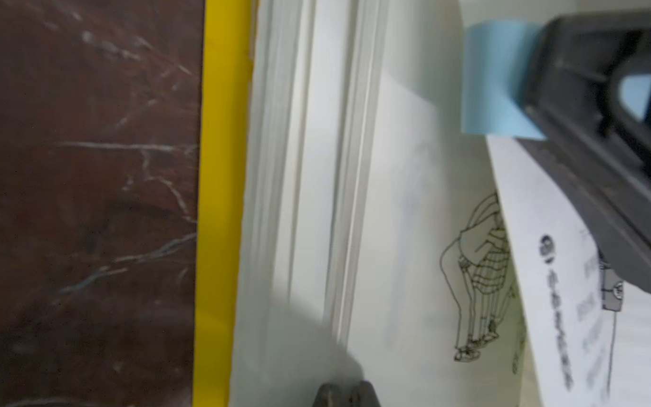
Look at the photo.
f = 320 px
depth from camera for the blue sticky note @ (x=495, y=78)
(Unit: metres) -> 0.059 m
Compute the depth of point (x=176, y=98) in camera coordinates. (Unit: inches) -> 3.6 in
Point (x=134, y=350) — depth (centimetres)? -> 8.9 cm
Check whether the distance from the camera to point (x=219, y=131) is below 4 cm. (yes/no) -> no
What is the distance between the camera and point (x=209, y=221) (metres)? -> 0.097 m
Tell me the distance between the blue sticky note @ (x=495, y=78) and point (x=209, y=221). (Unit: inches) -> 3.2 in
